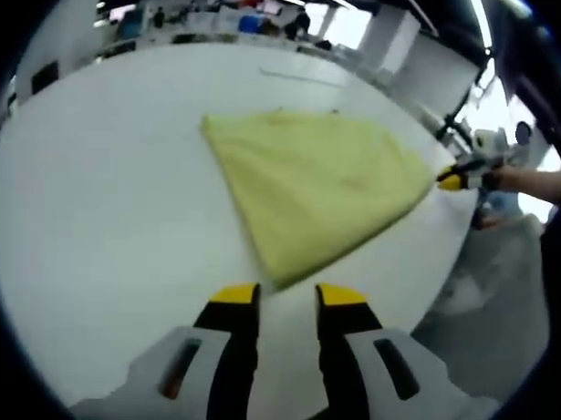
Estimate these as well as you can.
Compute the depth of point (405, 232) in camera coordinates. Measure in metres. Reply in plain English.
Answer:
Point (405, 232) is at a depth of 0.202 m.
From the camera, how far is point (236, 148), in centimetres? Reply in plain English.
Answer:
From the lens, point (236, 148) is about 20.0 cm away.
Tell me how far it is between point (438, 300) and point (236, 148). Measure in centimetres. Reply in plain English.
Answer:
From point (438, 300) to point (236, 148) it is 29.8 cm.
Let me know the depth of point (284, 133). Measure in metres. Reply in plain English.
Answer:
The camera sees point (284, 133) at a depth of 0.240 m.
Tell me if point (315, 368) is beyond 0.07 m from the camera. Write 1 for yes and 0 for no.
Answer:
1
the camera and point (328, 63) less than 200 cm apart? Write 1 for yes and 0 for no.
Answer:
1
